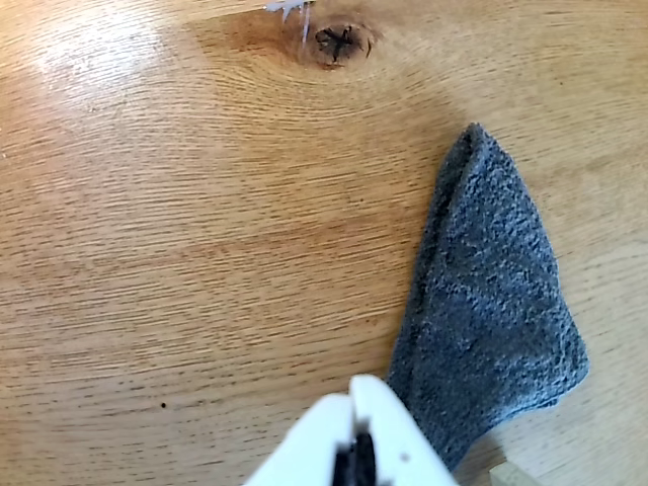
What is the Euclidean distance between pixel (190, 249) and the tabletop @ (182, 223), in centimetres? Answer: 1.3 centimetres
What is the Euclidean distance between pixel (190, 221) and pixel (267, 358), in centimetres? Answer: 7.4 centimetres
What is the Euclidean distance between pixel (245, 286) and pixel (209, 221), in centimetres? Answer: 3.5 centimetres
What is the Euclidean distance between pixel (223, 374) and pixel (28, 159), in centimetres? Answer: 13.2 centimetres
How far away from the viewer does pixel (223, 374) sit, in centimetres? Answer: 11.6 centimetres
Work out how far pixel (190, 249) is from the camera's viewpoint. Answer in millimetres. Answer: 115 millimetres
